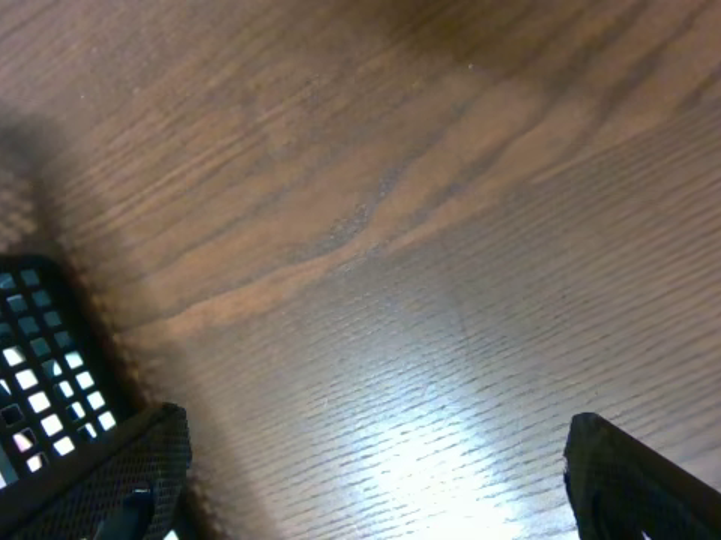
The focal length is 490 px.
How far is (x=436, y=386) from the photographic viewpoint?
0.798 feet

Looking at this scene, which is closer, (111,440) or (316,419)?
(111,440)

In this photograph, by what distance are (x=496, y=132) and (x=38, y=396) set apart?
24.5 centimetres

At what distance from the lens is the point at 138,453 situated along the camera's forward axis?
79mm

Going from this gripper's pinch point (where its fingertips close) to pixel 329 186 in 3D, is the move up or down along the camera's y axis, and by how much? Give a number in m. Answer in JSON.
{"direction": "up", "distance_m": 0.075}

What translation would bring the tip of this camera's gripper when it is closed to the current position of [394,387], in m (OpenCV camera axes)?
(0.015, 0.026, 0.153)

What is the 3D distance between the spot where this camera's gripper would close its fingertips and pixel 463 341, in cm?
15.0

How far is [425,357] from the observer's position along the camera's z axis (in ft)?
0.795

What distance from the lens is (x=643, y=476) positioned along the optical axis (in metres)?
0.069

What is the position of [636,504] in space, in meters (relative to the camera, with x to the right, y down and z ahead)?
(0.041, 0.035, 0.071)

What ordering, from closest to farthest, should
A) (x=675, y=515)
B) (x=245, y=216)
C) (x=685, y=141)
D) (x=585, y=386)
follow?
(x=675, y=515) → (x=685, y=141) → (x=585, y=386) → (x=245, y=216)

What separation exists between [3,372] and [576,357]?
25.7 cm

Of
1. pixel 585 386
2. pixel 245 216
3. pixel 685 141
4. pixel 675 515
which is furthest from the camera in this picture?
pixel 245 216

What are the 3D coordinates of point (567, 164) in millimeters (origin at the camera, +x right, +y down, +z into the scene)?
(93, -47, 215)

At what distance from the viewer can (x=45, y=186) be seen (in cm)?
27.5

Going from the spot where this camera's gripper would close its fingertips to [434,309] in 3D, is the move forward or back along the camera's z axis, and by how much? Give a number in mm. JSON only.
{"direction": "forward", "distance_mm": 143}

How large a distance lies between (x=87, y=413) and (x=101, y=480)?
209 mm

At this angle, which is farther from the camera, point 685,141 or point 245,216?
point 245,216

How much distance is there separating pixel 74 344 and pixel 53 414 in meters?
0.041

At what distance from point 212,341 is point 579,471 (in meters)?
0.215

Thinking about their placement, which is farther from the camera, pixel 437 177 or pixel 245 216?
pixel 245 216

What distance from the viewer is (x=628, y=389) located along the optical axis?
22.3 cm

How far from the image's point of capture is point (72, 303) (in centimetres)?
27.7

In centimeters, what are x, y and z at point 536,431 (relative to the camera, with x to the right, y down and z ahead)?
(8.6, 7.9, 23.5)

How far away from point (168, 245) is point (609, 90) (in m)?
0.228

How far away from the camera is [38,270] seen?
264mm

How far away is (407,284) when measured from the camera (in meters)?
0.239
